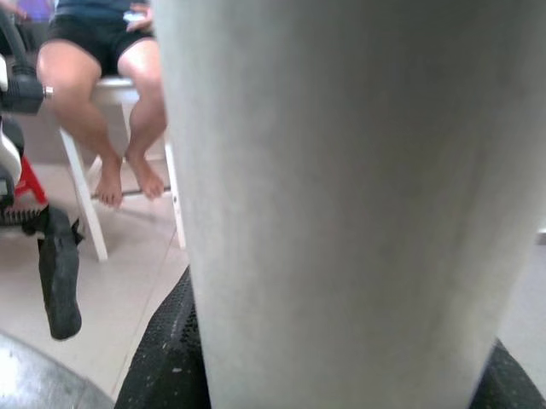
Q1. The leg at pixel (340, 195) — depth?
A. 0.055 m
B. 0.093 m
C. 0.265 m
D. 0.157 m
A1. A.

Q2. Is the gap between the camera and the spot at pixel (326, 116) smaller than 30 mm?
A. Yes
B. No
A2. B.

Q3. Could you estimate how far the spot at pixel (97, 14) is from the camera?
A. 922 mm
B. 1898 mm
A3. A.

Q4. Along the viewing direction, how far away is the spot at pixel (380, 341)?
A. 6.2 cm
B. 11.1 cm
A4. A.

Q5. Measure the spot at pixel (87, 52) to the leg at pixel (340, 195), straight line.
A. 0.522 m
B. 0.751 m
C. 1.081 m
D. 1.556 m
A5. C.

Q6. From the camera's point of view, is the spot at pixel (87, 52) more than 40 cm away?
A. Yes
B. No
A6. A.

